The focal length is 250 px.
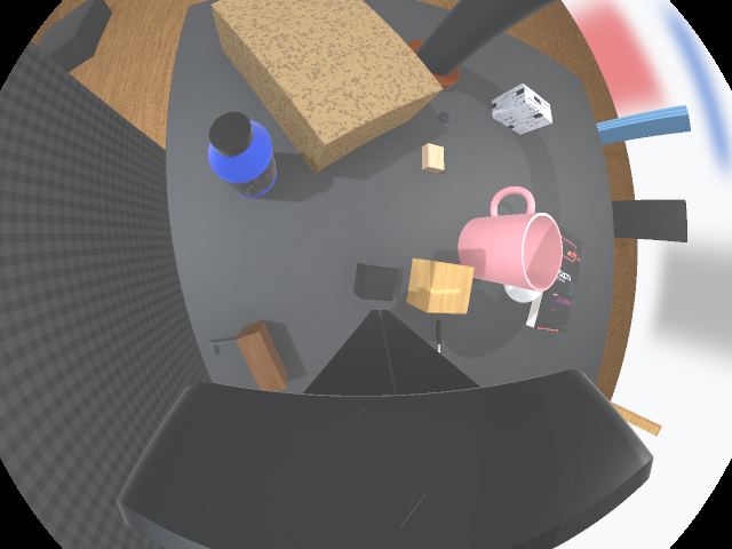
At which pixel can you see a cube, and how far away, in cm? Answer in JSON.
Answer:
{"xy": [374, 281], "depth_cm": 26.3}

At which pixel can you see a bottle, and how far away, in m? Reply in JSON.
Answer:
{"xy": [241, 154], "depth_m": 0.152}

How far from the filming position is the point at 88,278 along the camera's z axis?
0.906ft

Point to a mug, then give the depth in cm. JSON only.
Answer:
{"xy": [504, 246], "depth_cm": 24.5}

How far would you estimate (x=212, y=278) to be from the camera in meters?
0.246

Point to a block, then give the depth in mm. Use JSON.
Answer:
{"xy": [262, 357], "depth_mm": 233}

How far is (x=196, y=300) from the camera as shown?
24.3 cm

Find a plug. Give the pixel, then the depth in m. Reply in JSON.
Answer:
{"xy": [438, 334], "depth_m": 0.327}

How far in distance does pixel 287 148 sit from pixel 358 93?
0.109m

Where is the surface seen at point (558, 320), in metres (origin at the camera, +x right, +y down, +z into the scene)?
(0.380, 0.091, 0.396)

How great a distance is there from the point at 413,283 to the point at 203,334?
25.8 centimetres

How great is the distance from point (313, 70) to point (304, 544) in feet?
0.852

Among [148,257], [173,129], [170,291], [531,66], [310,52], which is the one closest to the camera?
[310,52]

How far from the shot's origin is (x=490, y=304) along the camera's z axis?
0.359 m

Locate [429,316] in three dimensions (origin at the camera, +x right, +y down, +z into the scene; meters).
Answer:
(0.084, 0.055, 0.328)

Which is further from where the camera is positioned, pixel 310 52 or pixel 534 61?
pixel 534 61

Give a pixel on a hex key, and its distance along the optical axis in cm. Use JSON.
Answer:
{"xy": [220, 342], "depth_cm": 24.9}

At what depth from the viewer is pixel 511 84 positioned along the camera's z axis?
334 millimetres

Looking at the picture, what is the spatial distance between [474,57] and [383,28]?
25.0cm

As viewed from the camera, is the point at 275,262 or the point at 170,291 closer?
the point at 275,262

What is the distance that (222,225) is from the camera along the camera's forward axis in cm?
24.3

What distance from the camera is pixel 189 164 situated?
0.221 meters

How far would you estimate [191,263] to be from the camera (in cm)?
23.7
